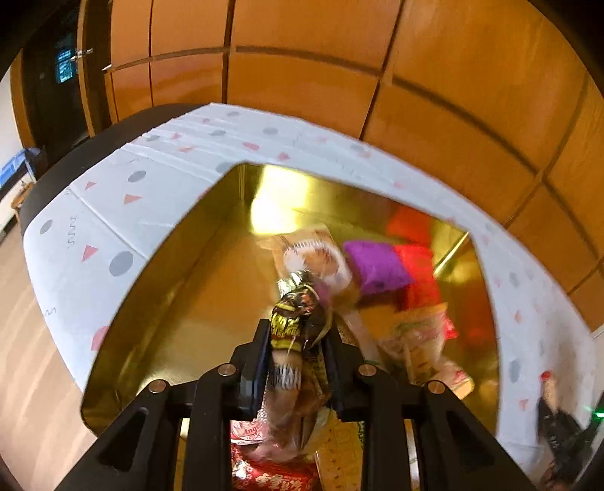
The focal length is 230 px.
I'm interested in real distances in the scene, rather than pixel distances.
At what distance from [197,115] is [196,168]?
0.259 meters

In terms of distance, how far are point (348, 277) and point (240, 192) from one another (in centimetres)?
15.6

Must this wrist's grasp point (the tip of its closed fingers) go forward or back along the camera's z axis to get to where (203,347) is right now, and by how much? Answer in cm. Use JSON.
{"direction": "forward", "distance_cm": 2.9}

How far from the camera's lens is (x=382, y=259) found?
0.654ft

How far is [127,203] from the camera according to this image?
0.782ft

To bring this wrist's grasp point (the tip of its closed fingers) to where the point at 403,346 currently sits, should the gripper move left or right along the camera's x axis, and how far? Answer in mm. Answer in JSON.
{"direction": "right", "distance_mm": 77}

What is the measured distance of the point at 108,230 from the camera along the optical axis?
0.209 m

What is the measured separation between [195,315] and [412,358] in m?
0.171

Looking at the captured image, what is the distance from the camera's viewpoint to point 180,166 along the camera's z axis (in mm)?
293

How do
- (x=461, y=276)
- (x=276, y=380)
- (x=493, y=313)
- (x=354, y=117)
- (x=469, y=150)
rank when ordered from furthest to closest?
(x=354, y=117), (x=469, y=150), (x=461, y=276), (x=493, y=313), (x=276, y=380)

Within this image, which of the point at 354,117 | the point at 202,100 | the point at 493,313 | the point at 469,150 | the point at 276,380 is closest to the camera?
the point at 276,380

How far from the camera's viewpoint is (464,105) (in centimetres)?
26.6

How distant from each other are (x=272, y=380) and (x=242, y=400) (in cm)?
2.5

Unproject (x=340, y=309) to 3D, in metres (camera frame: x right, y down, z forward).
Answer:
(0.033, 0.035, 0.173)

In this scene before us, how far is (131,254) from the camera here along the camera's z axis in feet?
0.645

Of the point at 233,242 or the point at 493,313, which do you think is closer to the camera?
the point at 493,313

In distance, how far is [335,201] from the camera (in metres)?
0.242

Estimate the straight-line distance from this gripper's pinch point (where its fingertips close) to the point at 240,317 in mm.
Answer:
68

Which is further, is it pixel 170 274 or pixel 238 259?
pixel 238 259

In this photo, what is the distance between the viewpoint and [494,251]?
0.954ft

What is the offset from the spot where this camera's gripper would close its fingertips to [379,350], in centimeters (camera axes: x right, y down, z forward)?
(6.0, 2.8, 2.3)

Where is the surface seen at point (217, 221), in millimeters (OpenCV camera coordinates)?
(-82, -43, 224)

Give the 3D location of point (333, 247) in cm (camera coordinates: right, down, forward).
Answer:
(3.2, -1.4, 20.2)

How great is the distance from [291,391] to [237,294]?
0.120 meters

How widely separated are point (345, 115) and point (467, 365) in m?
0.480

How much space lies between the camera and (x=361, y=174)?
328 millimetres
